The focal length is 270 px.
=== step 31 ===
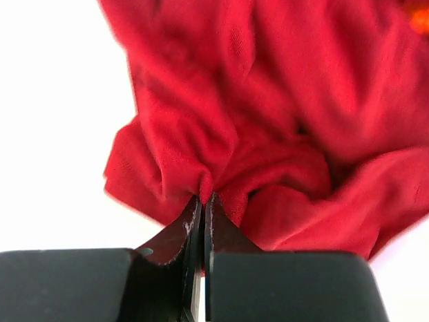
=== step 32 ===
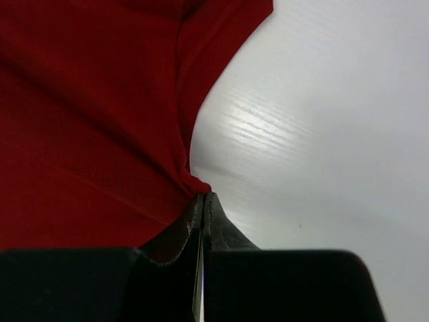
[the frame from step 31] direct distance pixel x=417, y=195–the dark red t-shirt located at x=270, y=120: 5.0 inches
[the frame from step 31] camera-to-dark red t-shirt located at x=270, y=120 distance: 5.9 inches
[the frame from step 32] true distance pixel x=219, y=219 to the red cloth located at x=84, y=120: 4.7 inches
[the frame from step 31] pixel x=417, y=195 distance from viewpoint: 7.4 inches
